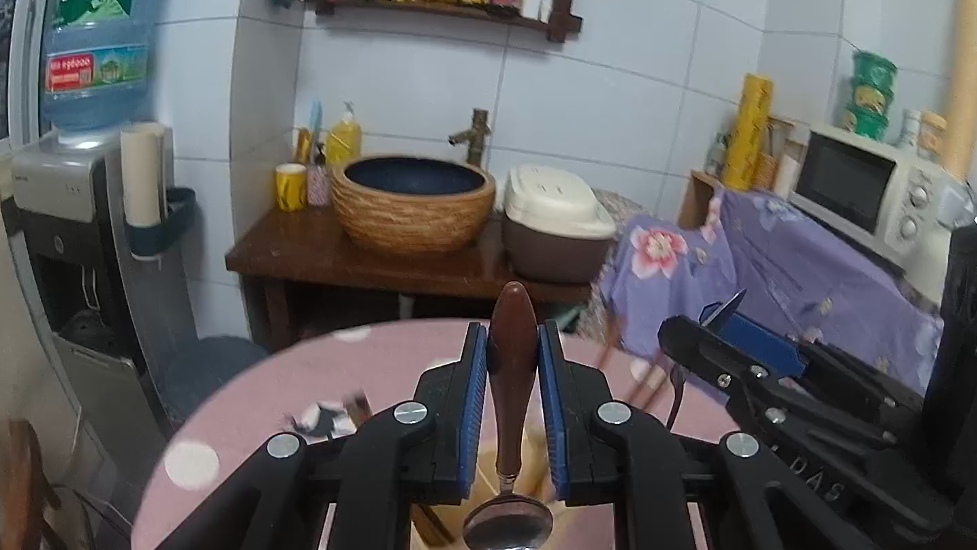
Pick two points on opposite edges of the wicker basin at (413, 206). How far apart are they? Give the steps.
True size ≈ 35.4 cm
Edges: (332, 205), (493, 205)
Size in the image = 493 - 332 = 161 px
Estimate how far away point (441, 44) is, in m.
1.079
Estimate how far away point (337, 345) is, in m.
0.567
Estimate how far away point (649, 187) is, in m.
1.350
